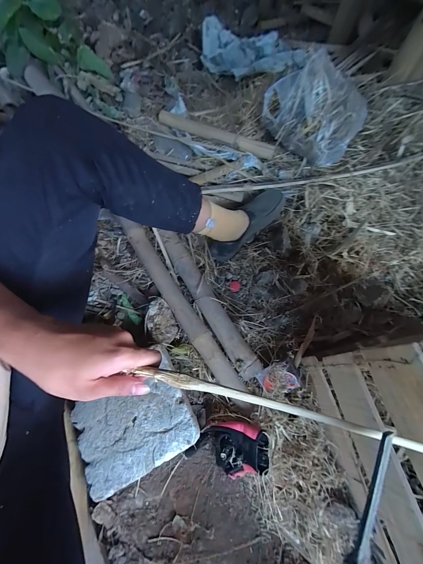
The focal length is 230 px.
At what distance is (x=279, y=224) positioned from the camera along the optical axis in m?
0.716

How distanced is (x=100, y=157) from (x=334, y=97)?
694 mm

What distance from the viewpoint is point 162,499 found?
452 millimetres

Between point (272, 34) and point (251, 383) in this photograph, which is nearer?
point (251, 383)

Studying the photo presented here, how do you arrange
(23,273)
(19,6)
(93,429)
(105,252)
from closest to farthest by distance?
(23,273) → (93,429) → (105,252) → (19,6)

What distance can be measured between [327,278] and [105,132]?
2.026 ft

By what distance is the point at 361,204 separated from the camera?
2.330 ft

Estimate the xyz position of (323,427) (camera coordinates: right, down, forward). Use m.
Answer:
(0.231, 0.299, 0.470)

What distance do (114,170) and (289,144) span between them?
64.8 cm

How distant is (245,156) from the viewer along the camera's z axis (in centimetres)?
78.9

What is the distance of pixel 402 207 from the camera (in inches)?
28.16

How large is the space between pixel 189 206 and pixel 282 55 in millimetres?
1058

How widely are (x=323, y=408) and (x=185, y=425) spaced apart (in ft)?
0.958

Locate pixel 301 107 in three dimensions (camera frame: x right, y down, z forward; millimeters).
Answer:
(267, -518, 680)

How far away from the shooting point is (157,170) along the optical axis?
43.3 cm

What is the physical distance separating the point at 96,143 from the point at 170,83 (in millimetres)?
806

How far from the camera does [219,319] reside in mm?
544

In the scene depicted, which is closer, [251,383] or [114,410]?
[114,410]

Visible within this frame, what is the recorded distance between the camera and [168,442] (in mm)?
406

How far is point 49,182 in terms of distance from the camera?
30.3cm

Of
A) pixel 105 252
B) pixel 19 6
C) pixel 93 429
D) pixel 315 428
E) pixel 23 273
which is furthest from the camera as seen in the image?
pixel 19 6

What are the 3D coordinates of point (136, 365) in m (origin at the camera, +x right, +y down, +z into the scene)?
(-0.081, 0.090, 0.246)

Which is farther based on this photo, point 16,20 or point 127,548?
point 16,20
